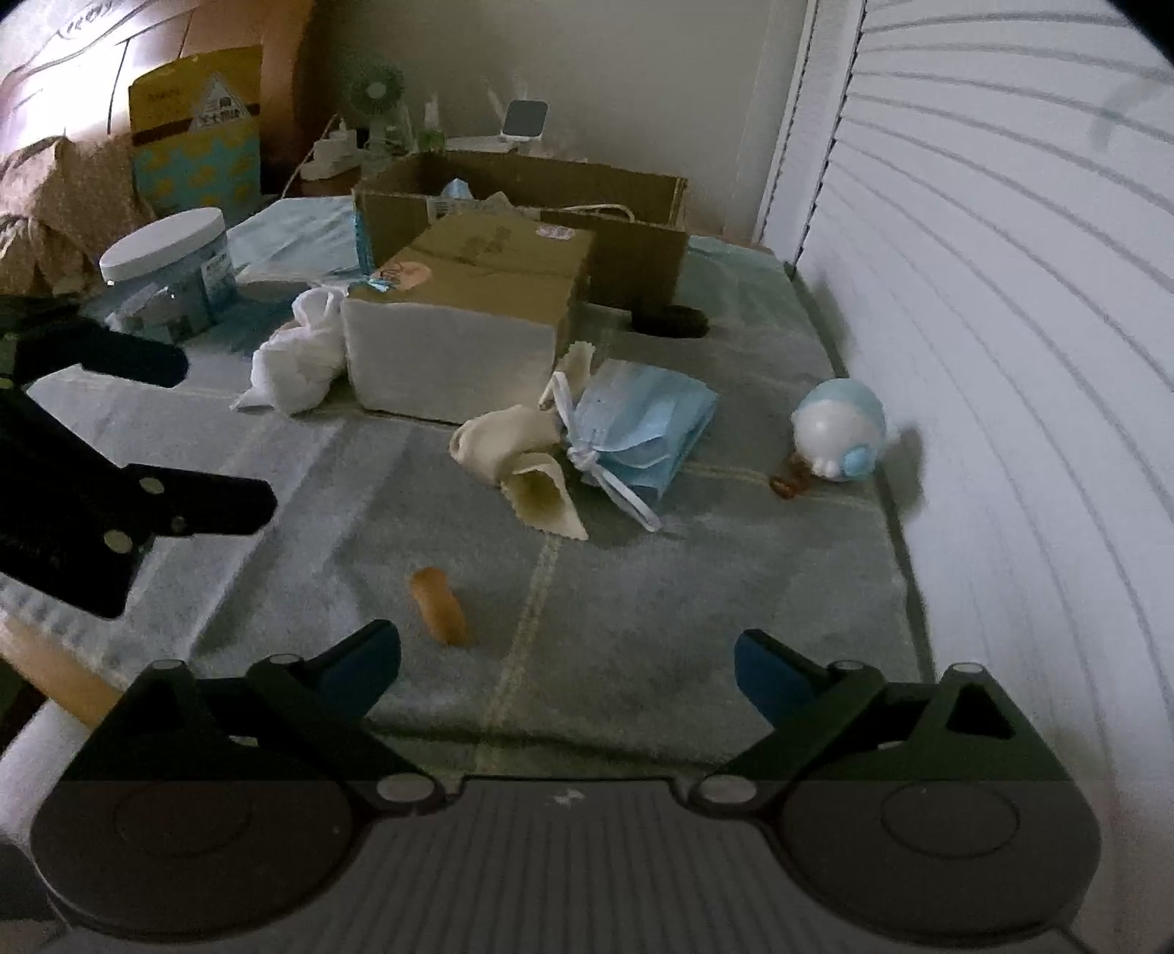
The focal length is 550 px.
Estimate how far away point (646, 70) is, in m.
0.756
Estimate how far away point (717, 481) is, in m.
0.234
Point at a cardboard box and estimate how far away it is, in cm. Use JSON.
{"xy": [462, 336], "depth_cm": 21.2}
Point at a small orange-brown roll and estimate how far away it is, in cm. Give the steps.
Pixel: (442, 614)
Endpoints: (421, 568), (456, 645)
Span in pixels = √((456 - 421)² + (645 - 568)²) = 85 px
Physical span ≈ 2.7 cm
Distance = focal length · physical span / span in pixels = 550 · 2.7 / 85 = 17.5 cm
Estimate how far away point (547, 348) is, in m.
0.211
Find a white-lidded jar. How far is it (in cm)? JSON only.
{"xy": [169, 276], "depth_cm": 25.8}
